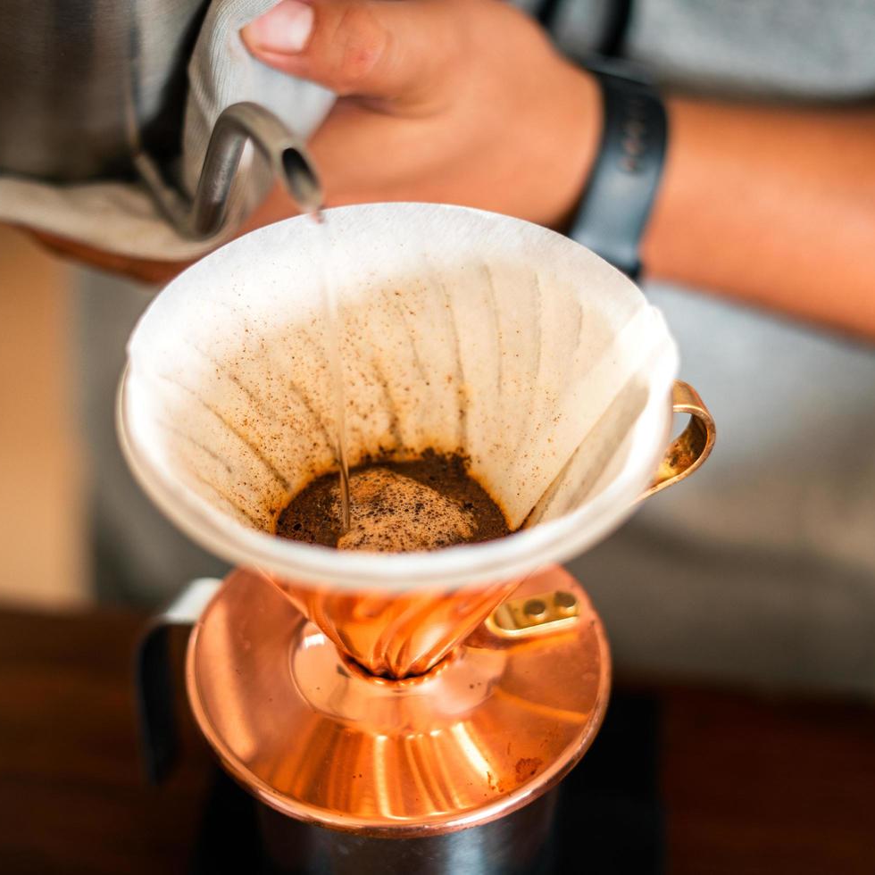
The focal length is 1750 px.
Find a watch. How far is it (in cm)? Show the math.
Location: (621, 168)
Edges: (613, 262), (632, 69)
Apparent size = √((632 - 613)² + (262 - 69)²) = 194 px
Physical size ≈ 5.7 cm
Distance from the camera = focal length × physical size / apparent size = 1750 × 5.7 / 194 = 51.4 cm
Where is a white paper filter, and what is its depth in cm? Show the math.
Location: (408, 385)
Edges: (124, 388), (671, 380)
Apparent size = √((671 - 124)² + (388 - 380)²) = 547 px
Physical size ≈ 11.6 cm
Distance from the camera = focal length × physical size / apparent size = 1750 × 11.6 / 547 = 37.1 cm
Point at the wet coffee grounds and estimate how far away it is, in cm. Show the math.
Location: (395, 508)
Edges: (280, 513), (495, 503)
Apparent size = √((495 - 280)² + (513 - 503)²) = 215 px
Physical size ≈ 4.7 cm
Distance from the camera = focal length × physical size / apparent size = 1750 × 4.7 / 215 = 38.3 cm
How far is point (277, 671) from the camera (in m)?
0.39
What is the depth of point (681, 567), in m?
0.66
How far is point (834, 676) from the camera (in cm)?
69.2
